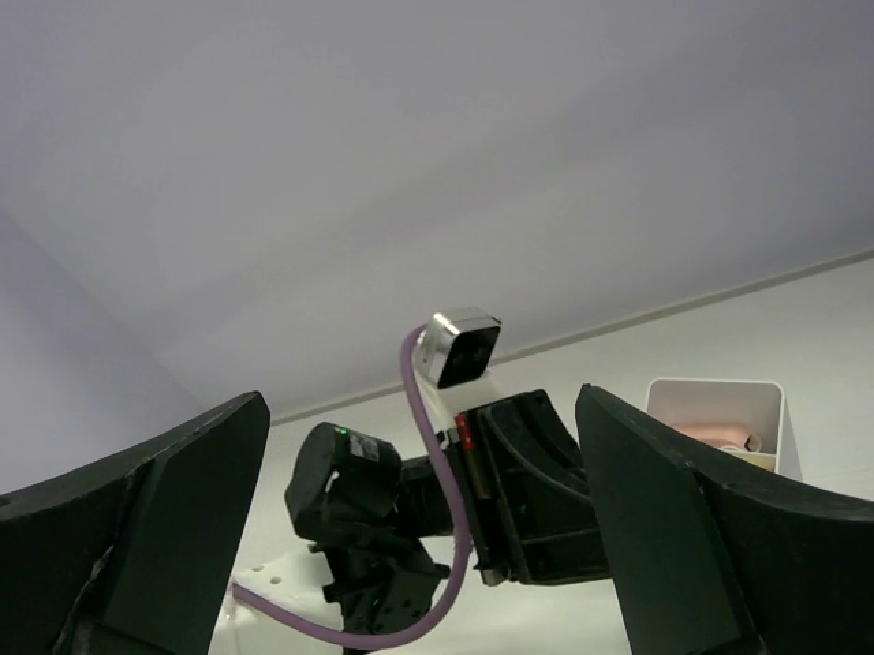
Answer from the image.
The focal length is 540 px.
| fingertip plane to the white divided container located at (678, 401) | 15.1 cm |
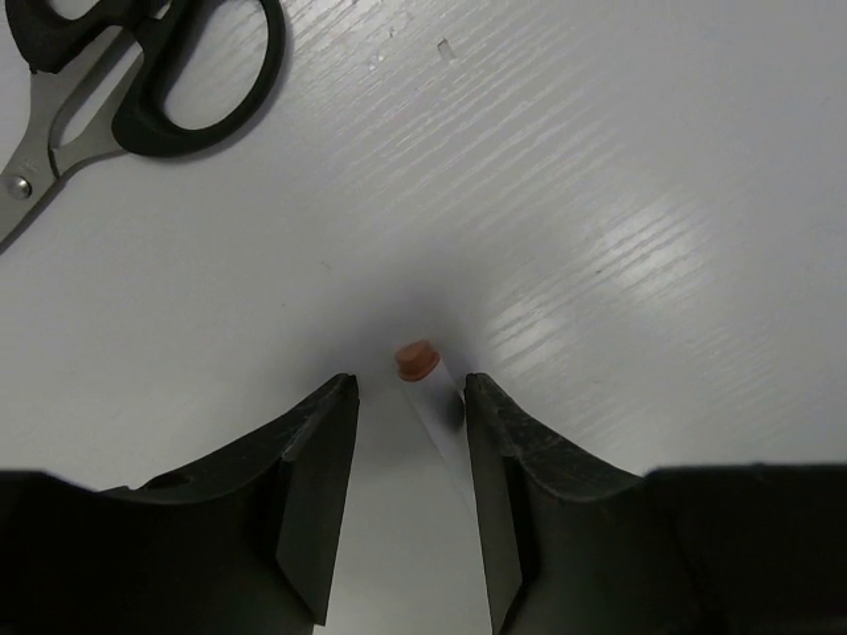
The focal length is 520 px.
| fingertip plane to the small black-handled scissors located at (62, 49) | 4.2 cm |
